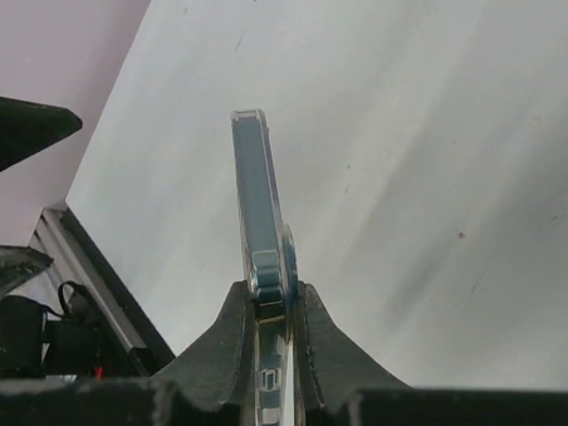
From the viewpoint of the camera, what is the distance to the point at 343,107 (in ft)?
1.396

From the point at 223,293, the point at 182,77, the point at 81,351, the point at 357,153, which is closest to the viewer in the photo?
the point at 357,153

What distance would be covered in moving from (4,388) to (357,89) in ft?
1.346

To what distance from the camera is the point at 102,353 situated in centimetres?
56.7

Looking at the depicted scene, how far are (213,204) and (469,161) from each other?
270 mm

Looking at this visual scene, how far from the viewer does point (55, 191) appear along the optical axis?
79.6 cm

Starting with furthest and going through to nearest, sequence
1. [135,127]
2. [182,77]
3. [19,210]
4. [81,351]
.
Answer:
1. [19,210]
2. [135,127]
3. [182,77]
4. [81,351]

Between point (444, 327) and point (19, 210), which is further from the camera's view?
point (19, 210)

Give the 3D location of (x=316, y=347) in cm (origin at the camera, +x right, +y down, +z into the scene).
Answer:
(0.6, 2.5, 9.1)

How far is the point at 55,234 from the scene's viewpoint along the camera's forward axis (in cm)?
74.2

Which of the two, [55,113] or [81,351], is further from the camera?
[81,351]

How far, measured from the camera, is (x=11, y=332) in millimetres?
482

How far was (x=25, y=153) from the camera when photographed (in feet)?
0.939

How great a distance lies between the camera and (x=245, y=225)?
0.432 ft

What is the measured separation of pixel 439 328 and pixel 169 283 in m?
0.314

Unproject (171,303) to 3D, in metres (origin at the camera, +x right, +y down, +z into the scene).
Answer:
(-0.122, 0.098, 0.529)

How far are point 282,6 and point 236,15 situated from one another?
7.3 centimetres

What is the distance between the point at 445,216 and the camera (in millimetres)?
340

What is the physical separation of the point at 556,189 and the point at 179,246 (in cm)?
37.4

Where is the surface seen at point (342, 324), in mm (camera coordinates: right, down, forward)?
(45, 86, 377)

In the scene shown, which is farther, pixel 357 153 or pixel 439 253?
pixel 357 153

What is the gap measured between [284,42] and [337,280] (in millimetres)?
252

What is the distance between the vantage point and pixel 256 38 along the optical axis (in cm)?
52.9
